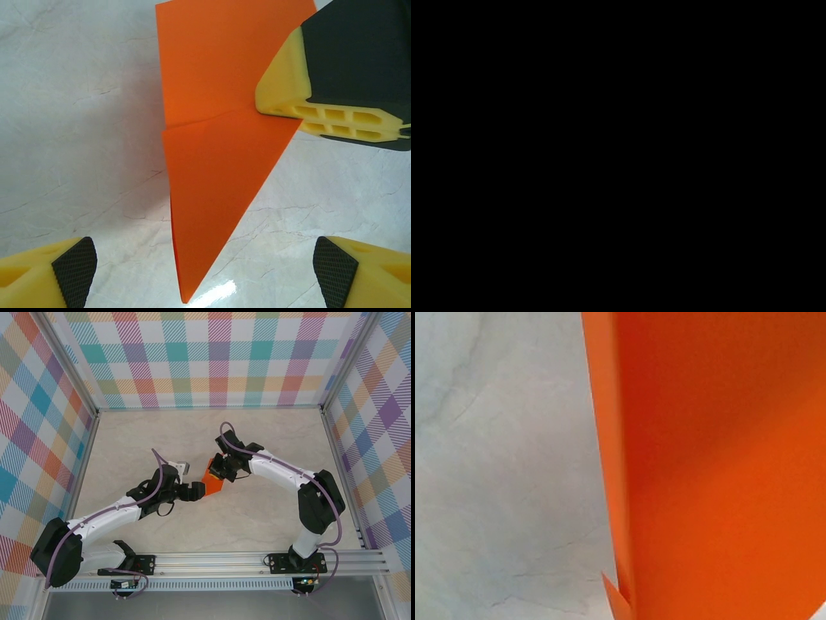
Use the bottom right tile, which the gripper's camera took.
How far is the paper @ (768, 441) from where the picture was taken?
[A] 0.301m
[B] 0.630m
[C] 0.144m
C
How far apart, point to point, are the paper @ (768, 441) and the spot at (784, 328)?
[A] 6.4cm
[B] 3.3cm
B
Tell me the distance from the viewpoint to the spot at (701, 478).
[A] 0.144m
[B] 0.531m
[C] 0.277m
A
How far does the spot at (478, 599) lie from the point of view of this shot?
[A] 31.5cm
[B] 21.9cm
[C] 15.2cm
A
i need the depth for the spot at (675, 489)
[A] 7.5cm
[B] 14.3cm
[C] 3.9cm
B
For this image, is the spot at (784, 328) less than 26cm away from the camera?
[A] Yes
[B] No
A
